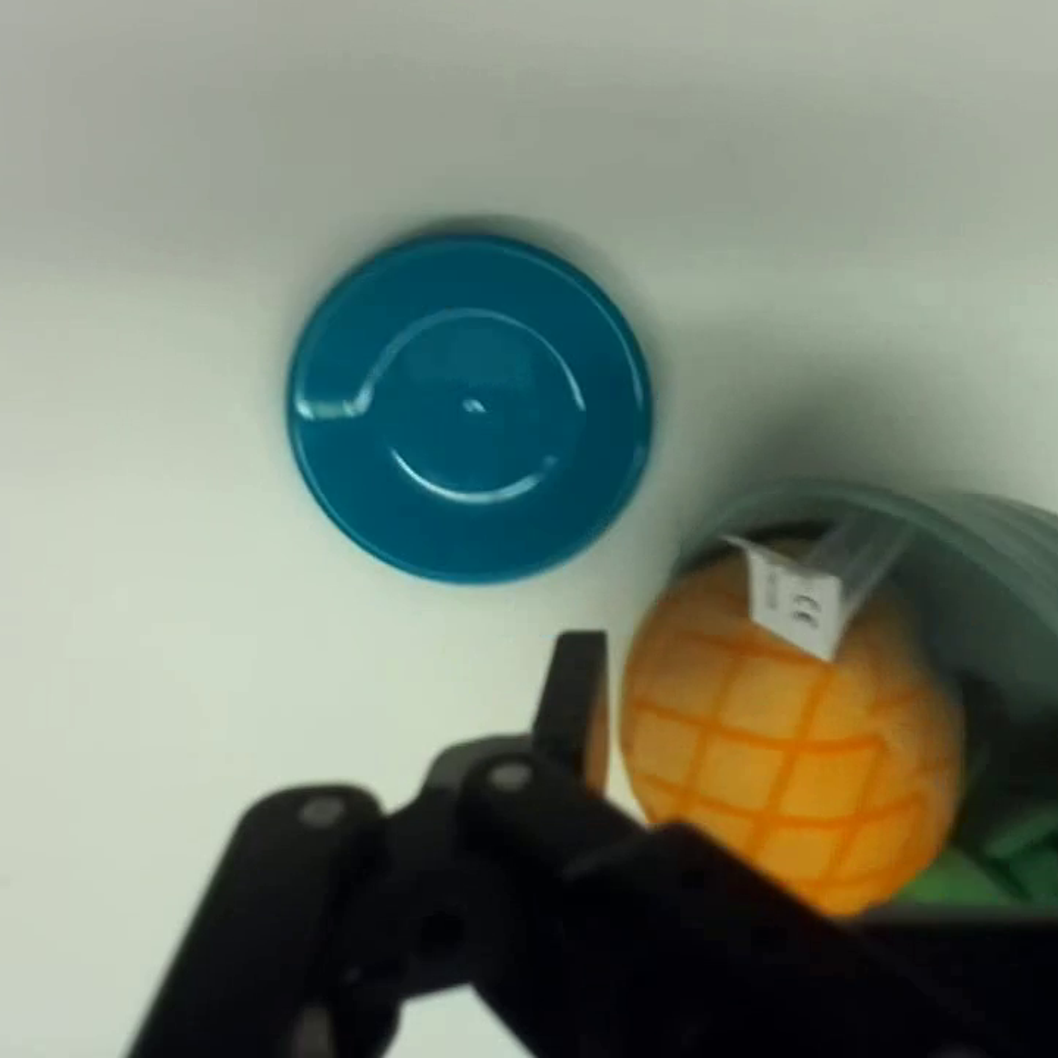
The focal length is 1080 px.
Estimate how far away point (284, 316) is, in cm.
29.2
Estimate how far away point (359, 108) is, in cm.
28.0
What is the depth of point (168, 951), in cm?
33.5
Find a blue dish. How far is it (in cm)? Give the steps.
Pixel: (468, 376)
Opposite edges: (288, 409), (650, 409)
Size in the image = 650 − 288 = 362 px
Physical size ≈ 9.5 cm
Distance from the camera = focal length × physical size / size in the image = 1080 × 9.5 / 362 = 28.3 cm
